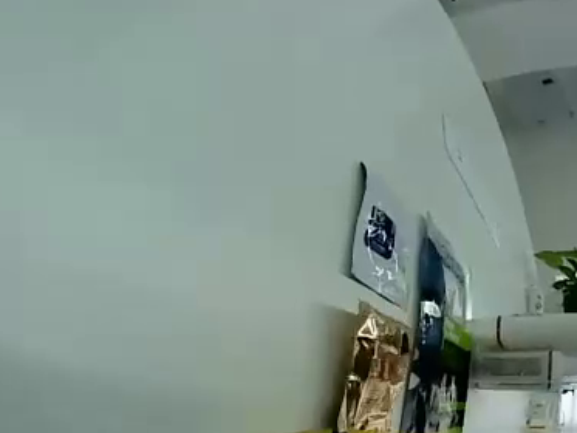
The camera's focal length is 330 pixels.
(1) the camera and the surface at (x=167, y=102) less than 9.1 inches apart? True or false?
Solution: true
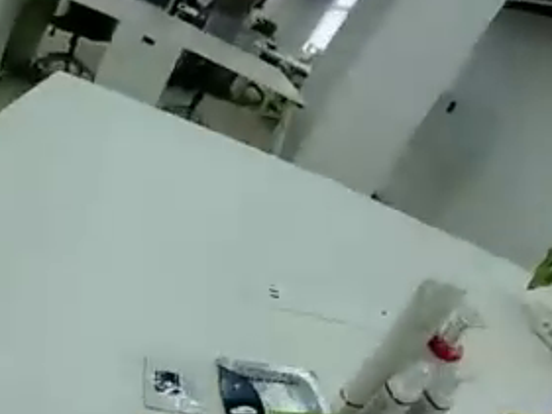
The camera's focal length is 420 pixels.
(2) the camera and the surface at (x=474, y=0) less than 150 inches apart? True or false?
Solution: true
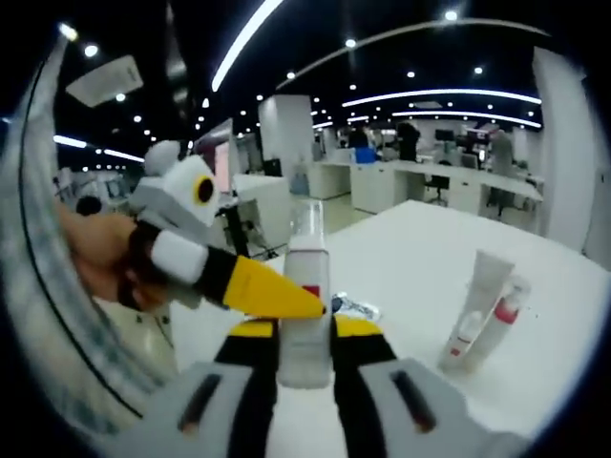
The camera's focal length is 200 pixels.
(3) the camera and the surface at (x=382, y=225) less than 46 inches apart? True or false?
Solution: true
